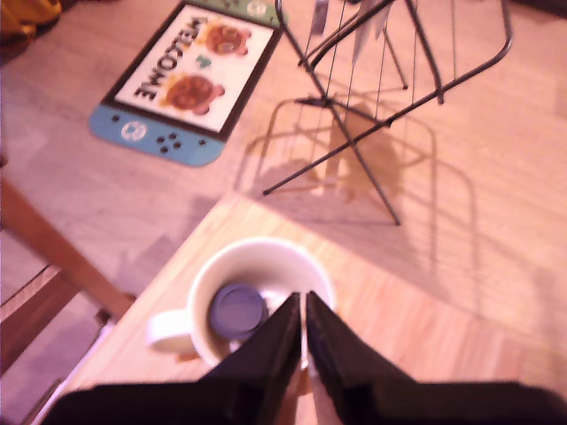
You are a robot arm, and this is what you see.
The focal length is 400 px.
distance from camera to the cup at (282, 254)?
Close to 0.247 metres.

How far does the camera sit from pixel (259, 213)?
It's roughly 0.343 metres from the lens.

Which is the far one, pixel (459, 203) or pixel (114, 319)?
My answer is pixel (459, 203).

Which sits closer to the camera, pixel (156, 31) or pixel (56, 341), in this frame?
That would be pixel (56, 341).

